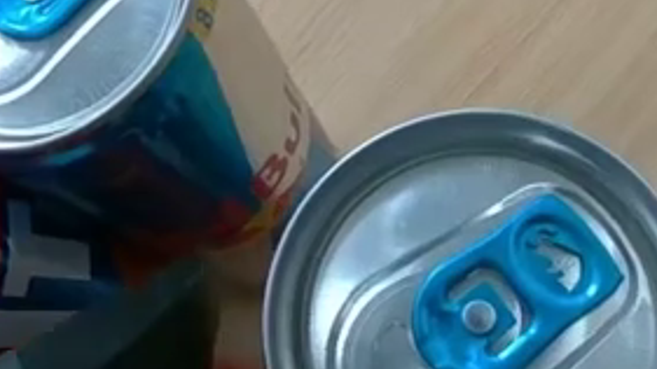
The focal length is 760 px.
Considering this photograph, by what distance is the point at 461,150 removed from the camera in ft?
0.402

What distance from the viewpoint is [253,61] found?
0.442ft

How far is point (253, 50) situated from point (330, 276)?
4.3 centimetres

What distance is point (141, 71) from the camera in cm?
10.4

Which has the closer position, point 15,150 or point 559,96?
point 15,150

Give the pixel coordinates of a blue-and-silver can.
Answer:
(485, 318)

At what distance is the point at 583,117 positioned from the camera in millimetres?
227

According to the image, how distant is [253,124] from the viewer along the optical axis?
0.142 metres

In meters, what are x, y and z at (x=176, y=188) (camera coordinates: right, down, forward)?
(-0.026, 0.000, 0.135)

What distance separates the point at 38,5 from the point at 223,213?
0.056m

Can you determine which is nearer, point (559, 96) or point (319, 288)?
point (319, 288)

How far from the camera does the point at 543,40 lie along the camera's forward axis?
9.31 inches

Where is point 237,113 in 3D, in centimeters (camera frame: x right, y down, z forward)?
(-1.6, -1.2, 13.3)

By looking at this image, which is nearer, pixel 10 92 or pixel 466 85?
pixel 10 92

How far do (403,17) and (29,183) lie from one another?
0.155m

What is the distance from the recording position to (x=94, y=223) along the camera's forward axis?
14.3 centimetres

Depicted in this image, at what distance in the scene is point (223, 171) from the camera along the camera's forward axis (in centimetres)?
14.0
